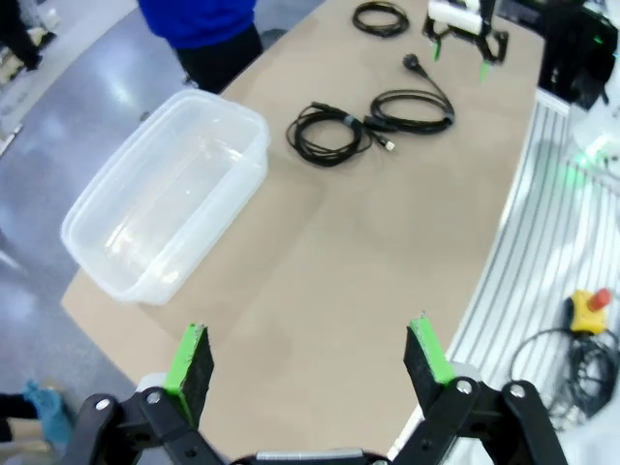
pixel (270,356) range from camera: 46.8 cm.
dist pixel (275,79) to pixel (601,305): 78.9 cm.
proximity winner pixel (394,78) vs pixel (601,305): Pixel (601,305).
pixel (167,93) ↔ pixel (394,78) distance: 184.9 cm.
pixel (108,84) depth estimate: 215.7 cm.
